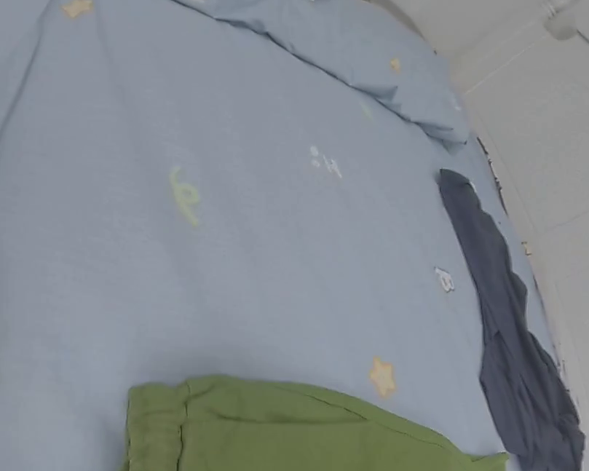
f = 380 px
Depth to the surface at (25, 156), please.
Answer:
0.210 m
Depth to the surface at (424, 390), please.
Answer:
0.353 m
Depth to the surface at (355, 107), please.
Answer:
0.598 m
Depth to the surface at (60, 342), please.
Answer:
0.167 m
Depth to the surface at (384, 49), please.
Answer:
0.673 m
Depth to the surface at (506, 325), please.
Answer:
0.556 m
